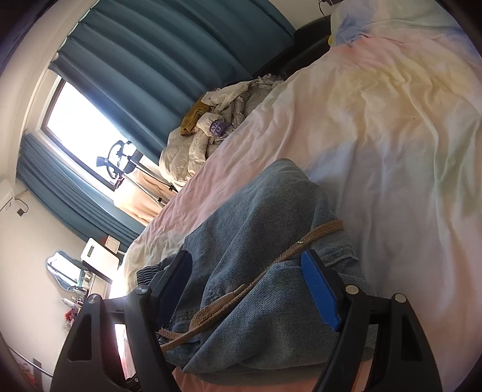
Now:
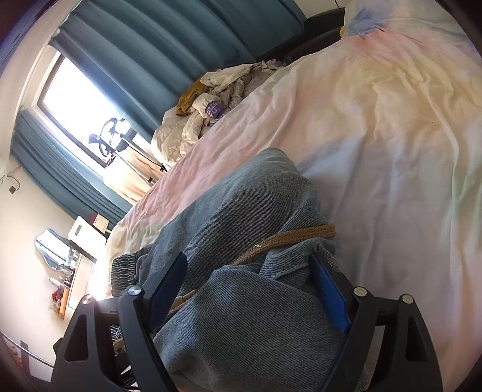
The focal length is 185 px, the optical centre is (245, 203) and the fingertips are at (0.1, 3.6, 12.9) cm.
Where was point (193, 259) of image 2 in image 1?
[236, 258]
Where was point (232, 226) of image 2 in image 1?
[265, 227]
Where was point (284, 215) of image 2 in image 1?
[305, 215]
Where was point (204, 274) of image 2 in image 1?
[248, 270]
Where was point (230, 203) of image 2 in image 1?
[260, 208]
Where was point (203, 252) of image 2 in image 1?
[244, 252]
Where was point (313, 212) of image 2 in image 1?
[327, 210]
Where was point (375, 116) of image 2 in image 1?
[364, 121]
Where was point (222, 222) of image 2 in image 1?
[255, 224]
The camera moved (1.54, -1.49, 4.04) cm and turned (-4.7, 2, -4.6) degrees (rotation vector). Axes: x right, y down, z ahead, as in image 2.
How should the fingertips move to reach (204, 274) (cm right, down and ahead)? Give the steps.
Match in image 1: (248, 270)
Lens distortion: too large to triangulate
Depth ≈ 14.1 cm
Right of the camera ≈ -3.4 cm
Down from the camera ≈ 5.8 cm
From the fingertips = (right, down, depth) - fingertips = (-3.4, 5.8, 14.1) - (0.1, 3.6, 12.9) = (-3.5, 2.2, 1.2) cm
Would closing now pinch that exact spot? no
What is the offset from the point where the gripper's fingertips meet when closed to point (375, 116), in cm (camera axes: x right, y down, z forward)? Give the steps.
Match in image 1: (364, 121)
Lens distortion: too large to triangulate
Depth ≈ 19.6 cm
Right of the camera ≈ 18.7 cm
Down from the camera ≈ -12.5 cm
From the fingertips = (right, down, depth) - fingertips = (18.7, -12.5, 19.6) - (0.1, 3.6, 12.9) = (18.6, -16.1, 6.7) cm
Would closing now pinch that exact spot? no
